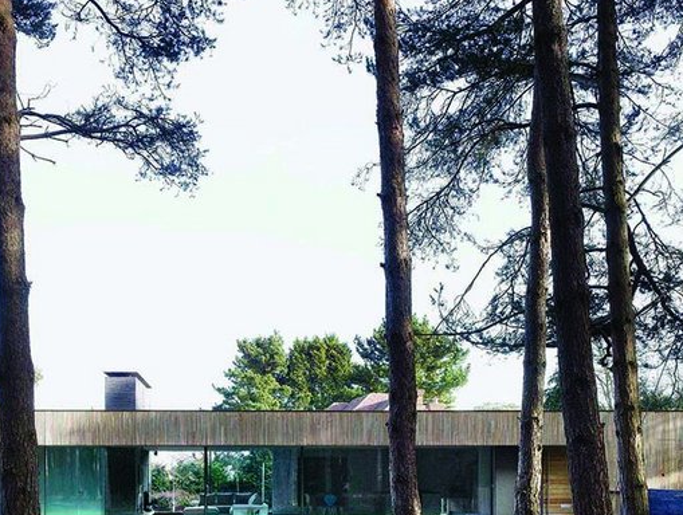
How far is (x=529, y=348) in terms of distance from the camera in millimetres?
8048

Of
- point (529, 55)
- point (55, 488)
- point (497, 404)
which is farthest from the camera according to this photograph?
point (497, 404)

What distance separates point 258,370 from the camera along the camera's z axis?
52127 mm

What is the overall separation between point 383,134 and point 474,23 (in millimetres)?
4259

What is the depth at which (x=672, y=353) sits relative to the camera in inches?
451

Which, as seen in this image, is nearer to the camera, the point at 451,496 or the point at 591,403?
the point at 591,403

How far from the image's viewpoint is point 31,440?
6344mm

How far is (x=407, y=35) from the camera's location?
1040 centimetres

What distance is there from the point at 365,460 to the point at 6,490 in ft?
52.4

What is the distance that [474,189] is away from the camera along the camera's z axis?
11567 mm

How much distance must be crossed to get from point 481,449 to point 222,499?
5705 mm

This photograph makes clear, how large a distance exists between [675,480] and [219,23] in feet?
53.6

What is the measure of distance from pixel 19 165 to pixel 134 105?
11.3 ft

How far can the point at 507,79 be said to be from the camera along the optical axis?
10.4 meters

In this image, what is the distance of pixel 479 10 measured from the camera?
1095 cm

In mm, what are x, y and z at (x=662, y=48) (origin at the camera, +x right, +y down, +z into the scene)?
(3431, -2232, 11347)

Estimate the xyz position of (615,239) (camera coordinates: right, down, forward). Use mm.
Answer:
(2498, -159, 9549)

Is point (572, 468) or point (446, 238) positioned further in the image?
point (446, 238)

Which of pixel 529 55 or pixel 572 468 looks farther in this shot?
pixel 529 55

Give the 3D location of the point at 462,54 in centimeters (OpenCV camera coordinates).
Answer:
(118, -199, 1022)

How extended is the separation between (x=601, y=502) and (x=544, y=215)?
3109 mm

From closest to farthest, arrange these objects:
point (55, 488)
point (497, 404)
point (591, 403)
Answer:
point (591, 403) < point (55, 488) < point (497, 404)

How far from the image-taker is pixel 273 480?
21733 millimetres
